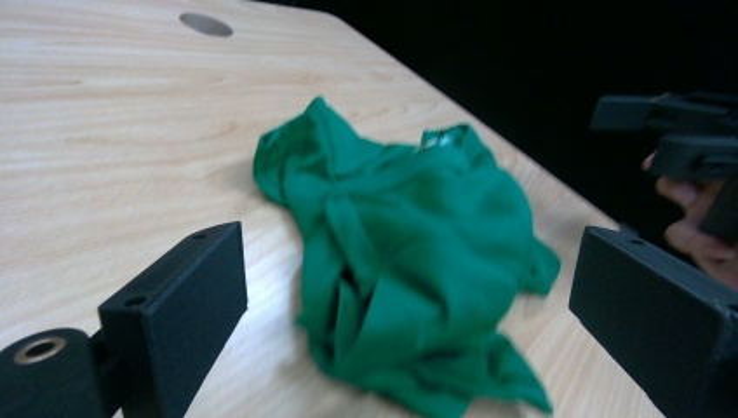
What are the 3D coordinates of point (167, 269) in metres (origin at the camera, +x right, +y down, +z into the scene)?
(-0.036, 0.011, 0.067)

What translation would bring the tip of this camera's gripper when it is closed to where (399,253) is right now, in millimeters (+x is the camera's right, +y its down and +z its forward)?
(2, 11, 35)

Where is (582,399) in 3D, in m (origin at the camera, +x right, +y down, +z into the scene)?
(0.115, 0.103, 0.200)

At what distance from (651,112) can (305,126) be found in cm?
25.0

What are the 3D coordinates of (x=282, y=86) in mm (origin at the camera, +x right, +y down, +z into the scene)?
(-75, -109, 335)

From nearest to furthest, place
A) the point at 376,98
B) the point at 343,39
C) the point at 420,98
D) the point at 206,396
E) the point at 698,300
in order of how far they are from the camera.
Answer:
the point at 698,300 < the point at 206,396 < the point at 376,98 < the point at 420,98 < the point at 343,39

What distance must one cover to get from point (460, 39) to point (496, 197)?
503 mm

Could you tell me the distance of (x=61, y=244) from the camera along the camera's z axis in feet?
0.51

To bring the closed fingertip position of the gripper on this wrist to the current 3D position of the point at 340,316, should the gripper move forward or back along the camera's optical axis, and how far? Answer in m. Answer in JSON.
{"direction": "forward", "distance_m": 0.028}

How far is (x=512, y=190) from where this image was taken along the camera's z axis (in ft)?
0.60

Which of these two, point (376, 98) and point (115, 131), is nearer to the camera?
point (115, 131)

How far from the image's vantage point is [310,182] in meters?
0.23

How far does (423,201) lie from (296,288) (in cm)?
7.4

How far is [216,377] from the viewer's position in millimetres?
140

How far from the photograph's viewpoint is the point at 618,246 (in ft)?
0.26

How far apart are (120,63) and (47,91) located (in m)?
0.06

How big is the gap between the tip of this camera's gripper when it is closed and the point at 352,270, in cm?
5.5

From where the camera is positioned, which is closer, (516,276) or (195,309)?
(195,309)

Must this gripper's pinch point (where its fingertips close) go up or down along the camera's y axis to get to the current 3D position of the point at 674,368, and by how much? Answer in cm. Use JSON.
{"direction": "down", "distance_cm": 2.1}

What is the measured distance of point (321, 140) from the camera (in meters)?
0.24

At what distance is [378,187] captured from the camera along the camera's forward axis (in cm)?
19.8

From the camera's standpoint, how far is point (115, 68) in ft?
0.85

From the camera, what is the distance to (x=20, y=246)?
14.8 centimetres

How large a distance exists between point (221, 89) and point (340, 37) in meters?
0.27

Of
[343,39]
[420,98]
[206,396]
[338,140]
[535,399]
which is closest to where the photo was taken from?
[206,396]

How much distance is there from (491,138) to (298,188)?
11.61 inches

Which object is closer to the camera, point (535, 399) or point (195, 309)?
point (195, 309)
